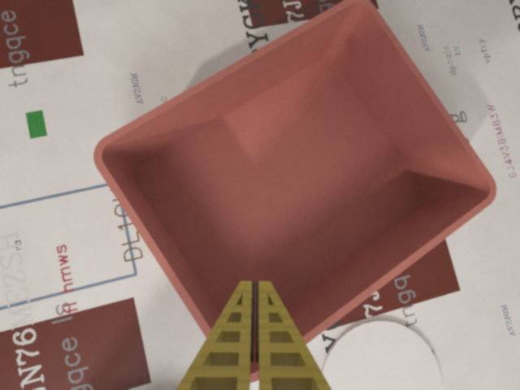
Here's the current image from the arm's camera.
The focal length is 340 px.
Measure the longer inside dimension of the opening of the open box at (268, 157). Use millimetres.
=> Approx. 198 mm.
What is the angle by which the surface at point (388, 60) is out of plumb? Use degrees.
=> Approx. 0 degrees.
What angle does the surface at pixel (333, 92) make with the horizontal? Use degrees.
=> Approx. 0 degrees.
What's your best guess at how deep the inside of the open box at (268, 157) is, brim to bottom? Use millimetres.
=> Approx. 71 mm.
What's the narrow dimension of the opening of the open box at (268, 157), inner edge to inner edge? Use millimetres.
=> Approx. 156 mm.
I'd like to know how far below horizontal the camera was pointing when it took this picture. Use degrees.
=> Approx. 80 degrees.
